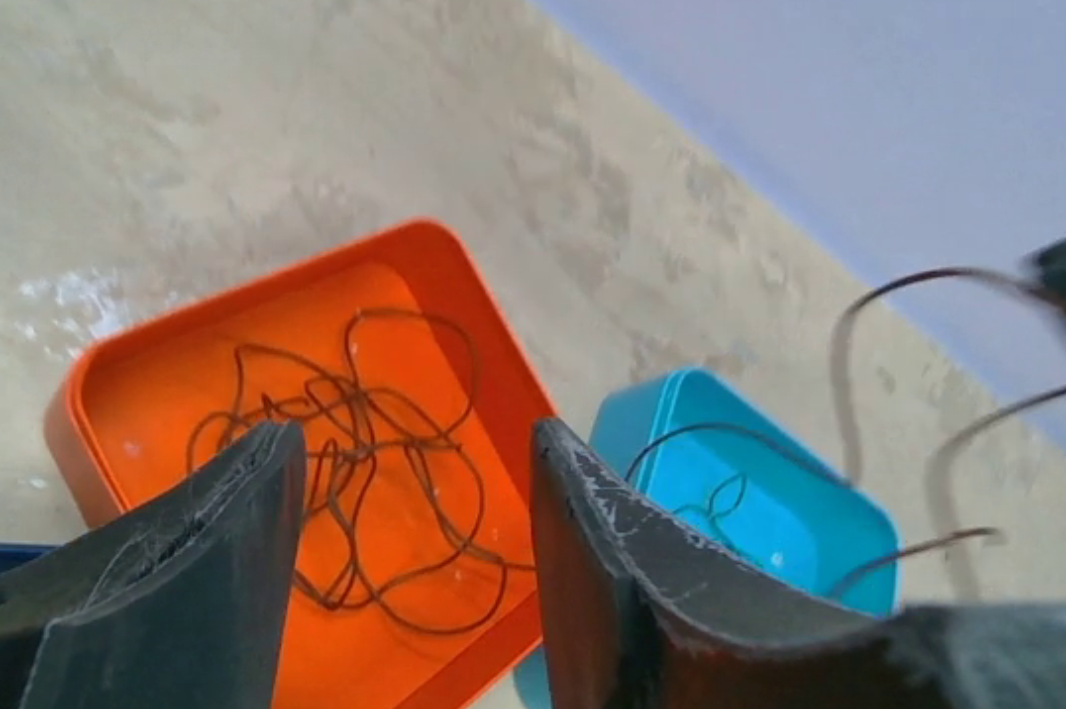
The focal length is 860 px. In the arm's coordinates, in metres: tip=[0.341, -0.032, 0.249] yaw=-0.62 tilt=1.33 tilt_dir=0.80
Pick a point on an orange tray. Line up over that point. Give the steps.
Orange tray: at (379, 682)
Going straight down, the gripper lands at: (124, 590)
Gap right in the image: about 0.110 m
Gap up in the image: about -0.031 m
Image right, in the arm's axes = (cos(yaw), sin(yaw)) = (cos(-0.62), sin(-0.62)) = (0.814, -0.581)
Image up, in the arm's axes = (-sin(yaw), cos(yaw)) = (0.581, 0.814)
Move = gap right * image right + gap up * image up = 0.110 * (0.814, -0.581) + (-0.031) * (0.581, 0.814) = (0.072, -0.089) m
New position = tip + move = (0.341, -0.032) + (0.072, -0.089) = (0.413, -0.121) m
Length of the move = sqrt(0.072^2 + (-0.089)^2) = 0.114 m
Lined up already (within 0.02 m)? 0.114 >= 0.02, so no
